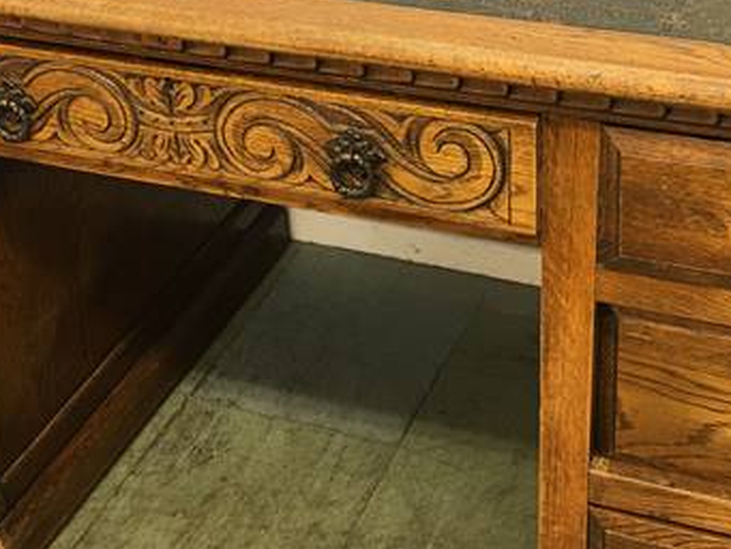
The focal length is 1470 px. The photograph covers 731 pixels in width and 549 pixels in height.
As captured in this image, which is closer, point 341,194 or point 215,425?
point 341,194

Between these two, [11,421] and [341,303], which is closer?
[11,421]

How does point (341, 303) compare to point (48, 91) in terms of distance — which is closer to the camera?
point (48, 91)

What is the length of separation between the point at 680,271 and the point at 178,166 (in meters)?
0.43

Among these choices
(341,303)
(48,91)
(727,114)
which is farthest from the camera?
(341,303)

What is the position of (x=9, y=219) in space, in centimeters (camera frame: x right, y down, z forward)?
(-38, -6, 159)

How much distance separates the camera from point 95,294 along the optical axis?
1.80 metres

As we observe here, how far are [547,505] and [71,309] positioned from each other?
684 mm

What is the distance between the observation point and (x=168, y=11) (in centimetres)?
113

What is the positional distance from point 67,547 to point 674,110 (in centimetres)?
100

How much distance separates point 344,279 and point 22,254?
65 centimetres

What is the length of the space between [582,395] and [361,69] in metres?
0.35

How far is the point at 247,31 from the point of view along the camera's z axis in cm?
111

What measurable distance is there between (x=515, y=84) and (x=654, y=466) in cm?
40

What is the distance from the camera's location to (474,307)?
6.88 ft

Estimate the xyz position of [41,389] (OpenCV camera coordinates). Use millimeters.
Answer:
(-379, 134, 1730)

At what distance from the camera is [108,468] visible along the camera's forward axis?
1.86 m

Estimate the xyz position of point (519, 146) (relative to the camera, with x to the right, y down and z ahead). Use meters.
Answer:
(0.12, -0.10, 1.12)

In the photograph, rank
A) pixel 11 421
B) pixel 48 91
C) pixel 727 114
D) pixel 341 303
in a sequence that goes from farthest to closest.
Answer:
pixel 341 303, pixel 11 421, pixel 48 91, pixel 727 114

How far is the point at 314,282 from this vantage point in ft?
7.14

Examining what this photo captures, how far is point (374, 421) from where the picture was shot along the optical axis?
1915mm

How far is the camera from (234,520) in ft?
5.81

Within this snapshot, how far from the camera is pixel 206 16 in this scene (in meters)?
1.12
